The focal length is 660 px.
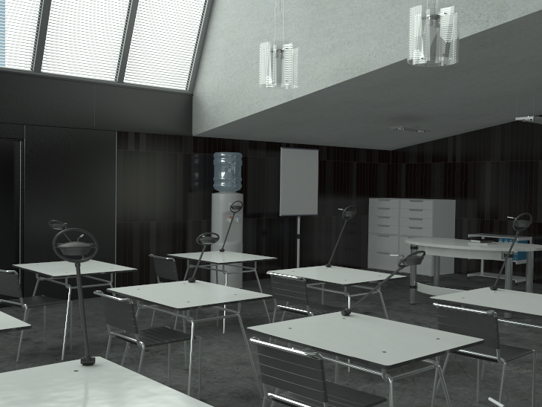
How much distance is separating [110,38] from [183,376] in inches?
180

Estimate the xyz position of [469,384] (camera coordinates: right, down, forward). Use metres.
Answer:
(1.37, 1.25, 4.49)

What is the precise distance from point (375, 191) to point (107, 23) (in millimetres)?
5273

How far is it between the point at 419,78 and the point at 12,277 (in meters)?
4.26

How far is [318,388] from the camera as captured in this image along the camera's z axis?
2652 millimetres

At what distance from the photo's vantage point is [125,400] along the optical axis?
2148mm

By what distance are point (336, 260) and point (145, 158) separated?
12.3 feet

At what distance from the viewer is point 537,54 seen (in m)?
6.18

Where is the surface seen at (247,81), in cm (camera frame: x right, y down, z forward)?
(-27, -144, 777)

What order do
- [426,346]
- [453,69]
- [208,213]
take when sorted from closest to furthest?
[426,346] < [453,69] < [208,213]

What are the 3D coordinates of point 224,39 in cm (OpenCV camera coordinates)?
(-57, -201, 813)

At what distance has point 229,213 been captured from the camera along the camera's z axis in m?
8.52

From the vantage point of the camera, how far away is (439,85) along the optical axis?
703 cm

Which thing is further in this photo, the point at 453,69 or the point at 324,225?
the point at 324,225

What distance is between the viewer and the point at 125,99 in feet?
26.3

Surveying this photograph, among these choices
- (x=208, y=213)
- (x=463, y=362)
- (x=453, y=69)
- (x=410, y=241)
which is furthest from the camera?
(x=208, y=213)

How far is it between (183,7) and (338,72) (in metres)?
2.57

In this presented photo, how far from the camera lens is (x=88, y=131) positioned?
305 inches

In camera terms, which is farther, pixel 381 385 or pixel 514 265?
pixel 514 265

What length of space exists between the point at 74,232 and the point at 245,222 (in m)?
2.47

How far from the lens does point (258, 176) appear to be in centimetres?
937

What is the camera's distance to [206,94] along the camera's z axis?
8404 millimetres

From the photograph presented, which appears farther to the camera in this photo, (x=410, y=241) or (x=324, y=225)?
(x=324, y=225)
